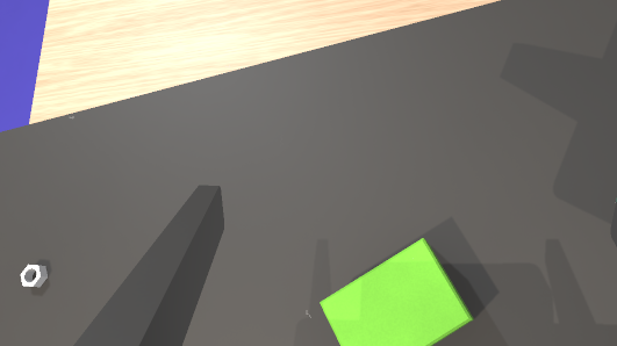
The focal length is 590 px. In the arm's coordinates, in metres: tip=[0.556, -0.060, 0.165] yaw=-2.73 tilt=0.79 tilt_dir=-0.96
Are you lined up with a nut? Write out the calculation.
Nut: pixel (29, 273)
Where the gripper would land if lowered vertically: (455, 260)
Offset right in the image ≈ -0.199 m
Offset up in the image ≈ -0.006 m
Image right, in the arm's axes = (cos(yaw), sin(yaw)) = (cos(-2.73), sin(-2.73)) = (-0.916, -0.400)
Image up, in the arm's axes = (-sin(yaw), cos(yaw)) = (0.400, -0.916)
Move = offset right × image right + offset up × image up = -0.199 × (-0.916, -0.400) + (-0.006) × (0.400, -0.916) = (0.180, 0.085) m
Goal = tip + move = (0.556, -0.060) + (0.180, 0.085) = (0.736, 0.025) m
Distance to move = √(0.180² + 0.085²) = 0.199 m
Lined up (within 0.02 m)? 0.199 ≥ 0.02, so no
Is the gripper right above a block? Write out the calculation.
Block: pixel (396, 309)
Where the gripper would land if lowered vertically: (455, 260)
Offset right in the image ≈ -0.021 m
Offset up in the image ≈ -0.019 m
Image right, in the arm's axes = (cos(yaw), sin(yaw)) = (cos(-2.73), sin(-2.73)) = (-0.916, -0.400)
Image up, in the arm's axes = (-sin(yaw), cos(yaw)) = (0.400, -0.916)
Move = offset right × image right + offset up × image up = -0.021 × (-0.916, -0.400) + (-0.019) × (0.400, -0.916) = (0.012, 0.026) m
Goal = tip + move = (0.556, -0.060) + (0.012, 0.026) = (0.568, -0.034) m
Distance to move = √(0.012² + 0.026²) = 0.029 m
Lined up (within 0.02 m)? 0.029 ≥ 0.02, so no
